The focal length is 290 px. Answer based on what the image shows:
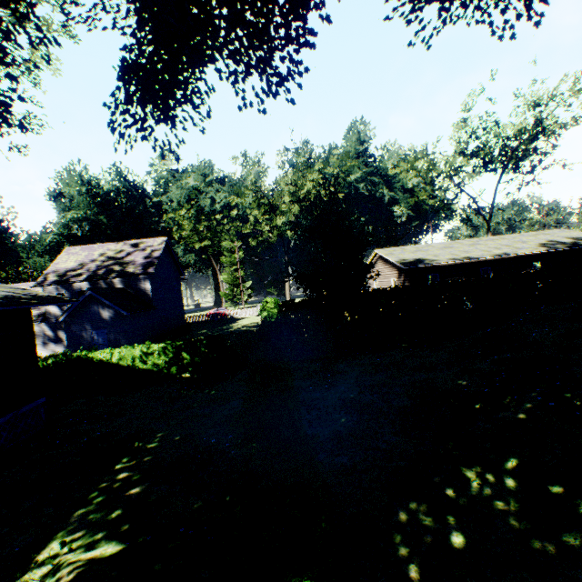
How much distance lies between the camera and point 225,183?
7088 centimetres

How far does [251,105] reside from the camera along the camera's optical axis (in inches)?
414

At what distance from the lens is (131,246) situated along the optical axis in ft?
108

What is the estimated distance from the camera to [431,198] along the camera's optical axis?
78125 mm

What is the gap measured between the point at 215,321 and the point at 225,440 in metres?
36.6

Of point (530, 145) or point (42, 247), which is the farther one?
point (42, 247)

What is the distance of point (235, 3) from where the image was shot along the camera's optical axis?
8539mm

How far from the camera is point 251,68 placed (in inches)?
392

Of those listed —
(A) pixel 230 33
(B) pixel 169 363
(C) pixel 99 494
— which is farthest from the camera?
(B) pixel 169 363

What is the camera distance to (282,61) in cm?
952

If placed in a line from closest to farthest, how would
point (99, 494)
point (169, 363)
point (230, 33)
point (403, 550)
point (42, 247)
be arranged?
1. point (403, 550)
2. point (99, 494)
3. point (230, 33)
4. point (169, 363)
5. point (42, 247)

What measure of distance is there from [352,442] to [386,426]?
1.12 meters

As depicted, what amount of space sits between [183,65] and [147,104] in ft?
7.90

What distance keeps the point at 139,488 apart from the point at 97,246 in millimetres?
34025

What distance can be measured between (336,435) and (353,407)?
5.51 ft

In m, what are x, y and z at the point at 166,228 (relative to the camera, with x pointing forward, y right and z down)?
(75.50, -32.21, -16.16)

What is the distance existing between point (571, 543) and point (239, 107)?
42.9 ft

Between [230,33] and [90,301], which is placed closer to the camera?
[230,33]

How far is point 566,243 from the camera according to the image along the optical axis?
88.5ft

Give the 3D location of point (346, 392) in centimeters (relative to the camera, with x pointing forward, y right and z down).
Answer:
(1048, 201, 365)

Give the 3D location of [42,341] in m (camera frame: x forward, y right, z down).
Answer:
(28.56, -24.41, 4.95)

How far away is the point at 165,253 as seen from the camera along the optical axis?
3472 cm

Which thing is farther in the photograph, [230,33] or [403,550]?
[230,33]
